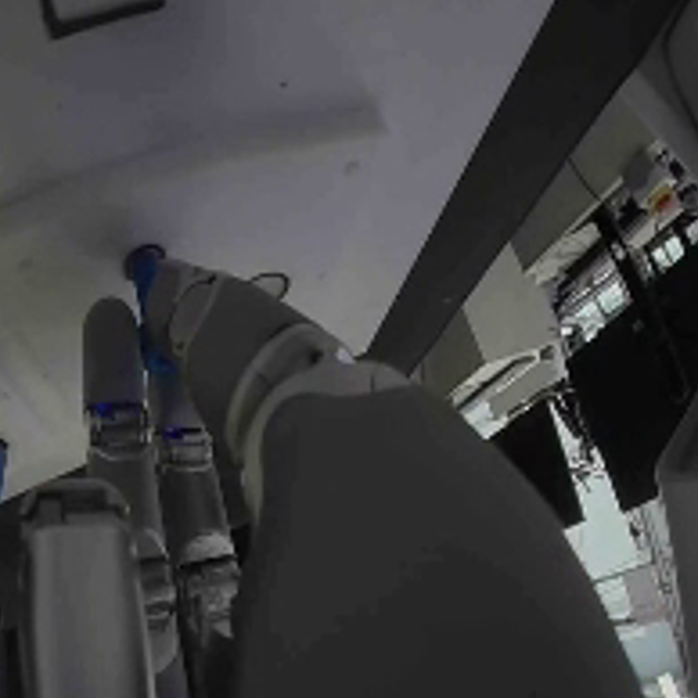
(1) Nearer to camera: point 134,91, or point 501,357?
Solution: I'd say point 134,91.
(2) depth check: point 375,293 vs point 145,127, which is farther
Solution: point 375,293
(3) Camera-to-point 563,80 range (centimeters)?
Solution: It's 16.9 cm away.
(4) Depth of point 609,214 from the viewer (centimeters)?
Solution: Its depth is about 98.4 cm.
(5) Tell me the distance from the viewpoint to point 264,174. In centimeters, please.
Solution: About 13.0 cm.
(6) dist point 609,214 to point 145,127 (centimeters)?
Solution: Around 108.8 cm, point to point.
